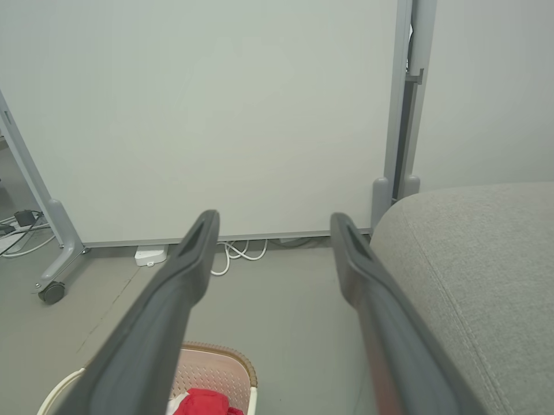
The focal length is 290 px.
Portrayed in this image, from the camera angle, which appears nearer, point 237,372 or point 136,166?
point 237,372

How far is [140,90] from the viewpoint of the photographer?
0.666 metres

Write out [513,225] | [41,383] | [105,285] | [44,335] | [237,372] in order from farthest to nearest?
[105,285]
[44,335]
[41,383]
[237,372]
[513,225]

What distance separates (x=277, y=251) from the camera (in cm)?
90.3

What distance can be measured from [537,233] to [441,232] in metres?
0.098

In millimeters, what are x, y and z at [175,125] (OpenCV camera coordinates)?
(-257, -205, 705)

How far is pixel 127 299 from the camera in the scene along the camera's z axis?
30.79 inches

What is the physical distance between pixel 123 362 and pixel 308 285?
739 mm

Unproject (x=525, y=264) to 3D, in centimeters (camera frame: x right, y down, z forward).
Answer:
(24.8, 5.7, 27.4)

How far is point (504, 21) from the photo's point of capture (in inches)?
21.62

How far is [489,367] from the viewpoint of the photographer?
217mm

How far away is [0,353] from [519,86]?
138.6 cm

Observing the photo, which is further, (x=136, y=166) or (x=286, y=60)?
(x=136, y=166)

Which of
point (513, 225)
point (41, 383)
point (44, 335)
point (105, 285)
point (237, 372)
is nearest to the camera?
point (513, 225)

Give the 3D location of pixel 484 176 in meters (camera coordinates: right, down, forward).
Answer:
(0.541, -0.082, 0.724)

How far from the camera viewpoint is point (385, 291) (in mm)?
71

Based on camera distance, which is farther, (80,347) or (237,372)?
(80,347)

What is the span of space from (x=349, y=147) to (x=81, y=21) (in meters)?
0.675

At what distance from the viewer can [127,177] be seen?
0.786 m

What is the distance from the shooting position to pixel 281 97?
65.9 cm

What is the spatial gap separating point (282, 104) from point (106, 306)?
2.354 ft

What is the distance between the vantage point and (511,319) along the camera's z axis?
9.24 inches

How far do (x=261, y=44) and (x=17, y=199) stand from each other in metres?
1.769
